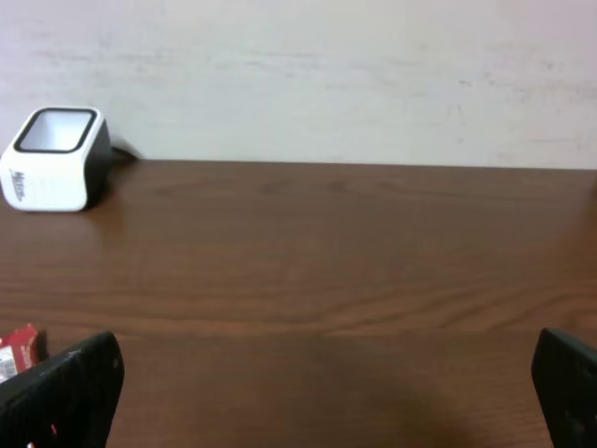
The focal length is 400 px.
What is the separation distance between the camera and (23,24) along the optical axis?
49.2 cm

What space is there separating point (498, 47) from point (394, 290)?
0.38 m

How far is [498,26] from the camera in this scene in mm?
502

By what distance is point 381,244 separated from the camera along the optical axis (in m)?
0.41

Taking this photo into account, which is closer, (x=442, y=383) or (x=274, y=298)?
(x=442, y=383)

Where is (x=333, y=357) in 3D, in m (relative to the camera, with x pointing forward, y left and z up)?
(0.291, -0.026, -0.097)

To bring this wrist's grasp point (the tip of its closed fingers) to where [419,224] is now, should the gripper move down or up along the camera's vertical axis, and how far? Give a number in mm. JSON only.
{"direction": "up", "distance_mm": 34}

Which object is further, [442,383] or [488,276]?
[488,276]

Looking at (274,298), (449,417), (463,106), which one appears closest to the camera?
(449,417)

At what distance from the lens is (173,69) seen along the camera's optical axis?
0.52 metres

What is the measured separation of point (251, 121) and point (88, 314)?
12.99 inches

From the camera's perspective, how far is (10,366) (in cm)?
25.3

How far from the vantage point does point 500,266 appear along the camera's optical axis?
386 mm

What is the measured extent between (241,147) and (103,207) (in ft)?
0.65

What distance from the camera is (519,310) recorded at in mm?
333

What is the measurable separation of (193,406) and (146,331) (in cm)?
7.9

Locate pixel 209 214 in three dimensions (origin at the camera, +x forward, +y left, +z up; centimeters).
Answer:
(46.0, 9.9, 1.1)

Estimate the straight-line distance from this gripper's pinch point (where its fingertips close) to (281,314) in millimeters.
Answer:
237

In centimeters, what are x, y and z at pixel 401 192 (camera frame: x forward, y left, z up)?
(51.7, -13.4, 4.1)

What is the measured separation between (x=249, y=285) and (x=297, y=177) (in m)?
0.23

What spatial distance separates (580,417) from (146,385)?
25.7cm

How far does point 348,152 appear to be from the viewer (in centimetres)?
58.4

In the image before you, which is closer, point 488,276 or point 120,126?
point 488,276

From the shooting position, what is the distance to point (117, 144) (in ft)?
1.87

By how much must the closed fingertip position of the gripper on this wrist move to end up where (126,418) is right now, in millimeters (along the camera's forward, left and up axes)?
(156, 110, -84)

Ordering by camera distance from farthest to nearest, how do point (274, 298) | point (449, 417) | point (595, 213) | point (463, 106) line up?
1. point (463, 106)
2. point (595, 213)
3. point (274, 298)
4. point (449, 417)

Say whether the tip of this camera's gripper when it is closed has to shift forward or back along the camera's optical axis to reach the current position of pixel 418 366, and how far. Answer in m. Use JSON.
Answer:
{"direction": "forward", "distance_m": 0.188}
